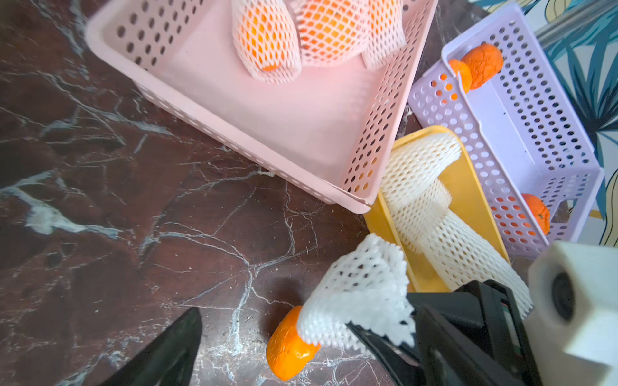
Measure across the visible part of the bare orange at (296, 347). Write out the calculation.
Physical span: about 4.0 cm
Edges: (276, 328), (310, 360)
Apparent span = sqrt((310 - 276)^2 + (360 - 328)^2) = 47 px
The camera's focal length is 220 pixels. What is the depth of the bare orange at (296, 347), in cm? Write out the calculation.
Depth = focal length * physical span / apparent span = 220 * 4.0 / 47 = 18.7 cm
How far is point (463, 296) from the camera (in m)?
0.142
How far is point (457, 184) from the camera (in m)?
0.314
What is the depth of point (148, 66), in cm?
21.1
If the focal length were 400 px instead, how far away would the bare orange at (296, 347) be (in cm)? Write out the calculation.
Depth = focal length * physical span / apparent span = 400 * 4.0 / 47 = 34.0 cm
